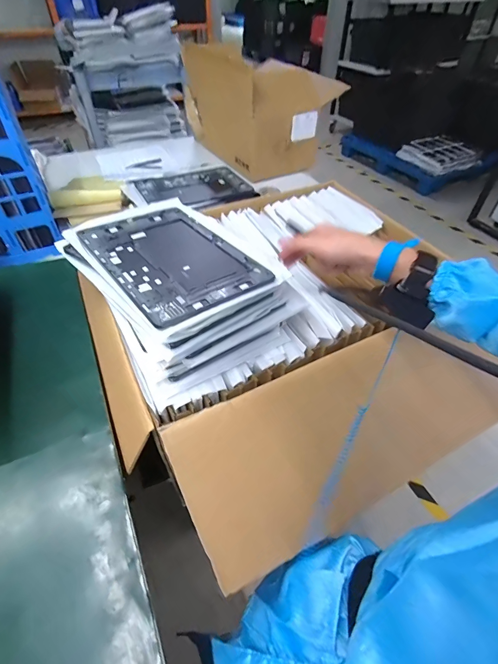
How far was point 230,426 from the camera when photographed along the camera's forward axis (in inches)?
16.74

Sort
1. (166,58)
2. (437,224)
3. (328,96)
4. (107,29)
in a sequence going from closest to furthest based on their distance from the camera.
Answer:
(328,96) < (107,29) < (166,58) < (437,224)

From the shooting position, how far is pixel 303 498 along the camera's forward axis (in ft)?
1.46

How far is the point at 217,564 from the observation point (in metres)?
0.41

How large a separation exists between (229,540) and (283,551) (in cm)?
6.9

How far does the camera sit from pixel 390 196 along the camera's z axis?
237.3 cm

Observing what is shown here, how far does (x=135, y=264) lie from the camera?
0.45m

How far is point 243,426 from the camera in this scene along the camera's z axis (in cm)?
43.2

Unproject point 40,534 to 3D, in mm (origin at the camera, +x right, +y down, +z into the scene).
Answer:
(-219, 213, 360)

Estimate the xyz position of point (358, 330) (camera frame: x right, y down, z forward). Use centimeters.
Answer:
(16.8, -0.2, 52.6)

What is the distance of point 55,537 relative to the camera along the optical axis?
35.9cm

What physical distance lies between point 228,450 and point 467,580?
27.4cm

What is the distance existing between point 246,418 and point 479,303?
291 mm

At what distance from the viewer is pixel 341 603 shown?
0.39m

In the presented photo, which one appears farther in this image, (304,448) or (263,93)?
(263,93)

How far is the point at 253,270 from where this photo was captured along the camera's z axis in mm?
453

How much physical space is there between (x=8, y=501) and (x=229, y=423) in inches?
10.13

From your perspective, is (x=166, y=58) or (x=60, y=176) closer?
(x=60, y=176)

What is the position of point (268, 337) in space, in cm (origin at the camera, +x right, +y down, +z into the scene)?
(2.8, 0.8, 49.9)

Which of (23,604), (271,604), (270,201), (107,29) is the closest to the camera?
(23,604)

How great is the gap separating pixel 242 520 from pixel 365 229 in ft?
1.98

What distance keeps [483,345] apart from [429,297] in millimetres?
81

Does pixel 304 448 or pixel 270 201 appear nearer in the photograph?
pixel 304 448
